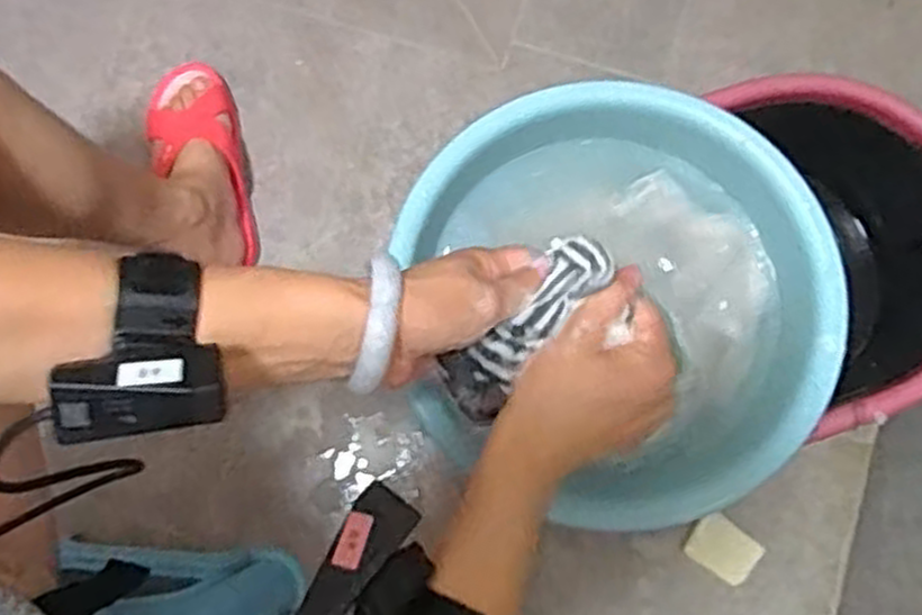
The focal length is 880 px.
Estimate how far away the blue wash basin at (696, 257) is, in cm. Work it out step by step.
Edges: (525, 94), (759, 485)
True size ≈ 30.5 cm
Size in the image = sqrt((759 - 525)^2 + (485 - 94)^2) = 456 px
Depth = focal length * true size / size in the image = 880 * 30.5 / 456 = 58.9 cm
